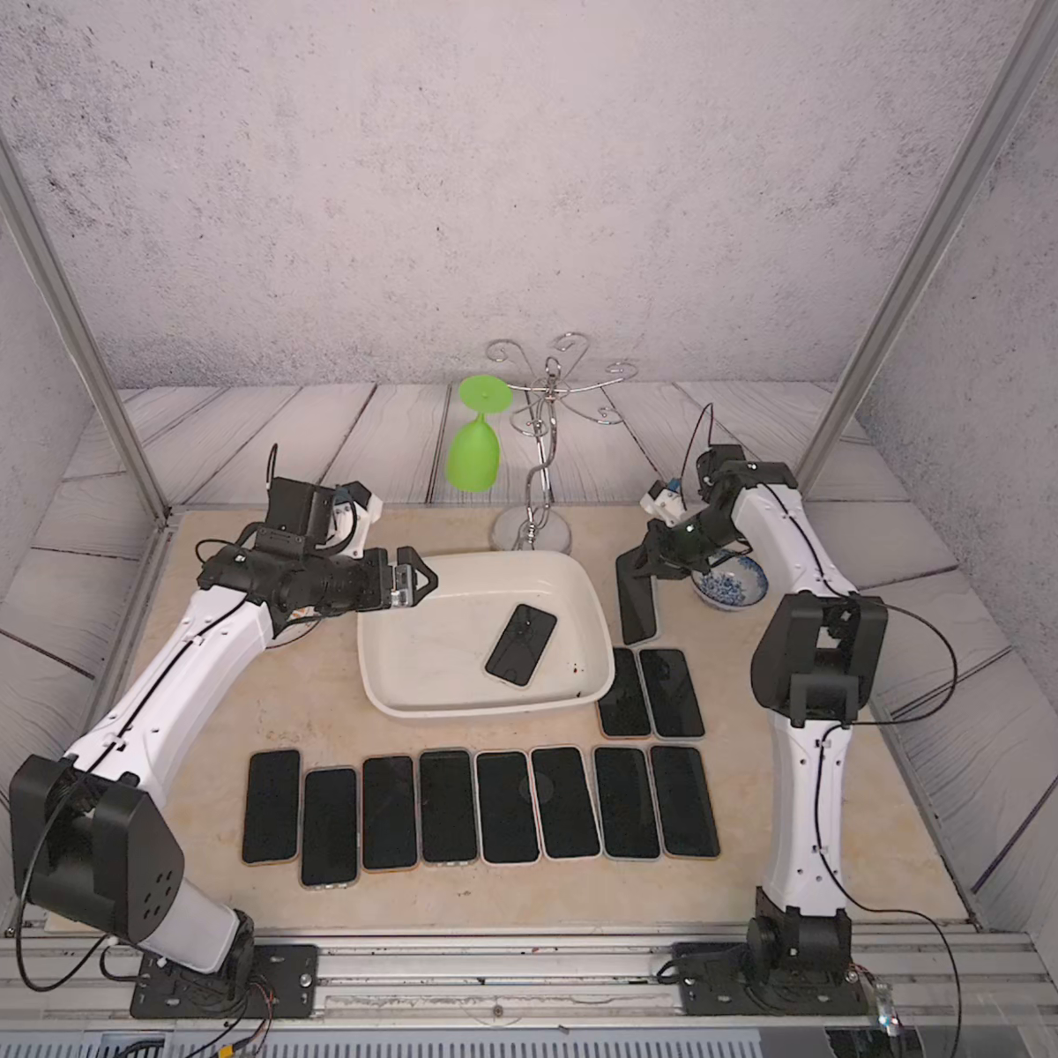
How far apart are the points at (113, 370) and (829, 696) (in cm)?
106.9
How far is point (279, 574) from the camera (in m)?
0.575
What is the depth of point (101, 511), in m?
1.089
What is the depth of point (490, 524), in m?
1.206
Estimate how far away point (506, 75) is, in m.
0.768
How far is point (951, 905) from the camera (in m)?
0.807
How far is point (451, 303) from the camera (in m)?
0.983
